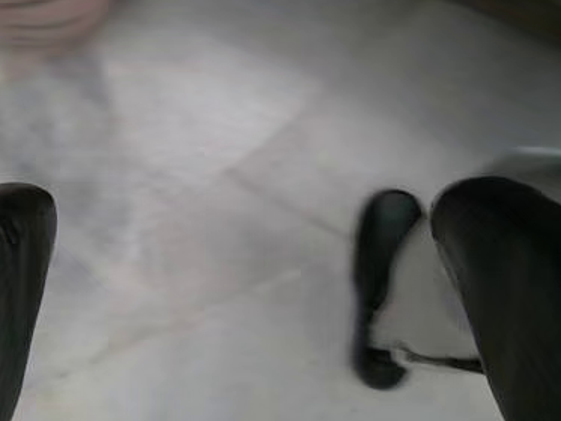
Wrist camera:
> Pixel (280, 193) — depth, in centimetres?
Estimated at 60.8 cm.
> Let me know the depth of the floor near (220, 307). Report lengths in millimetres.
It's roughly 620 mm from the lens.
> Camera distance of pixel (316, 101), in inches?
Its depth is about 23.5 in.
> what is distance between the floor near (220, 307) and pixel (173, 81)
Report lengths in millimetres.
roughly 232 mm
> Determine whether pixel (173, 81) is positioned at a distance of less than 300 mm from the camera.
No
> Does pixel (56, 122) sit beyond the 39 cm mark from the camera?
Yes
